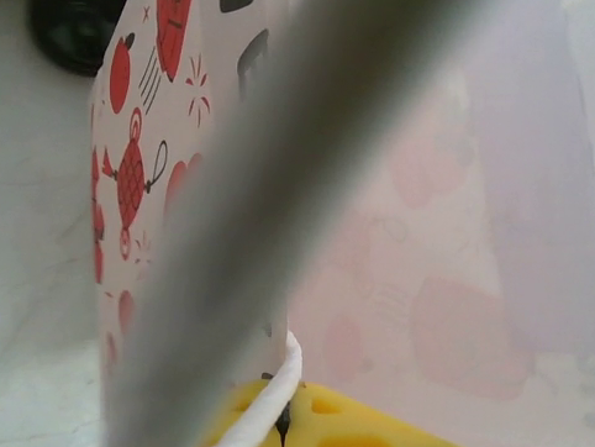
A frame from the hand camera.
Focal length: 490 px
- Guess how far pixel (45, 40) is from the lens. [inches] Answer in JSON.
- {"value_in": 14.9}
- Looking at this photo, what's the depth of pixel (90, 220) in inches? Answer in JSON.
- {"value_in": 15.8}
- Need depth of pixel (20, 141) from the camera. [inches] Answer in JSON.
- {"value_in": 15.0}
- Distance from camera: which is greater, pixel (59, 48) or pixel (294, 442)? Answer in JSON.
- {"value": "pixel (59, 48)"}
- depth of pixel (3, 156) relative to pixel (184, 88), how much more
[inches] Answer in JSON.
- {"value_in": 8.8}
